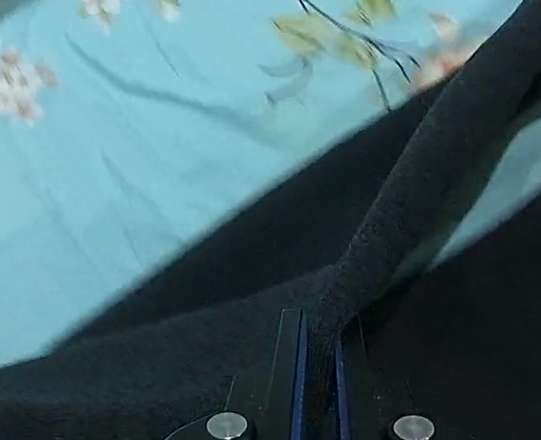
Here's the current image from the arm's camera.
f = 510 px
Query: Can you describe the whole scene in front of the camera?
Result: A gripper at the bottom of the view is pinching a dark piece of fabric, part of which is pulled up toward the upper right. Beneath it lies a light blue cloth printed with flowers and branches. The blue cloth has some soft wrinkles.
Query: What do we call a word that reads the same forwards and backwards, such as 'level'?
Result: A palindrome
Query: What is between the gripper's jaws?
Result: A fold of dark fabric
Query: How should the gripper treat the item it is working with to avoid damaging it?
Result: Lift slowly, without yanking or snagging
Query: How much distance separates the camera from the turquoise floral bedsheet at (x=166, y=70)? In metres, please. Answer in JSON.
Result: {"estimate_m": 0.238}
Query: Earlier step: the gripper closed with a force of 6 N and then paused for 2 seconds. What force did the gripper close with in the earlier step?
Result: The gripper closed with a force of 6 N.
